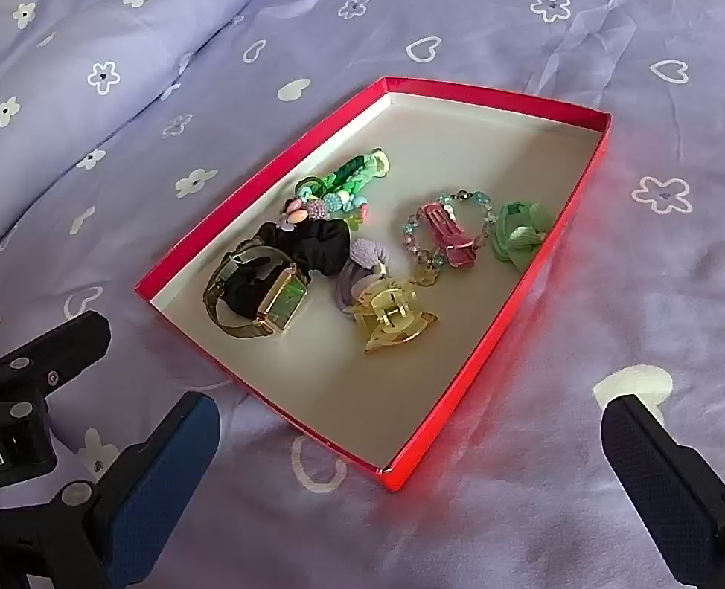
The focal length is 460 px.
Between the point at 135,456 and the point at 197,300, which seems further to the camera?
the point at 197,300

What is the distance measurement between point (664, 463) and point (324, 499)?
14.5cm

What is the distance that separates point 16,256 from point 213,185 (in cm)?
26.0

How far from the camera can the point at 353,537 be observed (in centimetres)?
16.7

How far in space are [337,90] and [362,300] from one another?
29.3 centimetres

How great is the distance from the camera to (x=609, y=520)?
13.7 centimetres

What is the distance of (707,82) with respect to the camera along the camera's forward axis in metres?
0.27

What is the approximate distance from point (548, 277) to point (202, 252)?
0.23 meters

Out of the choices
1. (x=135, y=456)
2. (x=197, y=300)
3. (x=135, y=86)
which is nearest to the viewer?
(x=135, y=456)

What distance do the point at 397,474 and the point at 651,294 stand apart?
0.15m

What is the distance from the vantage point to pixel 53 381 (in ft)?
0.41

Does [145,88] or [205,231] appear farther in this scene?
[145,88]

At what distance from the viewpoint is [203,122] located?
46.4 cm

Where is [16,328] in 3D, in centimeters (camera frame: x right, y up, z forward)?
(-30.7, -3.5, 32.1)

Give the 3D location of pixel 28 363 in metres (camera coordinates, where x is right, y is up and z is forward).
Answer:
(-0.107, -0.024, 0.117)

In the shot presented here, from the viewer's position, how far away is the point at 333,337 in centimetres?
24.6

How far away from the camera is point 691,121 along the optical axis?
0.864 ft

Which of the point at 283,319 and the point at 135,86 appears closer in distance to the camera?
the point at 283,319

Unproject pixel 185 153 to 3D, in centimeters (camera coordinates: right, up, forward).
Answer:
(-18.3, 14.0, 42.9)

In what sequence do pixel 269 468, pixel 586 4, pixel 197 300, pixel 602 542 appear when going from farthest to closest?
pixel 586 4, pixel 197 300, pixel 269 468, pixel 602 542

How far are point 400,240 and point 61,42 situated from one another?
0.56m

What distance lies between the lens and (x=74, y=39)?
45.6cm

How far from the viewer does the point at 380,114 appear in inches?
15.42
